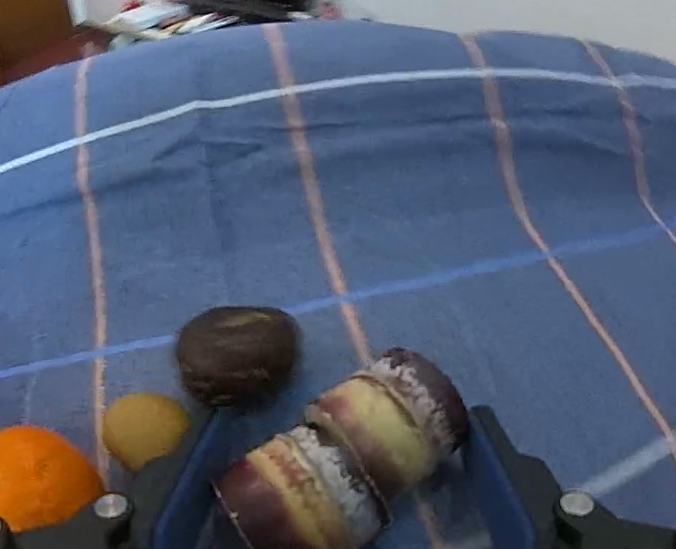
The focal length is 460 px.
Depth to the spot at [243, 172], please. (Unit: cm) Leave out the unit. 17.2
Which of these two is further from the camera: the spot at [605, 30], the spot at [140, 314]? spot at [605, 30]
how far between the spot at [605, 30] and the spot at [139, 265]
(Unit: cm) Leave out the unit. 105.7
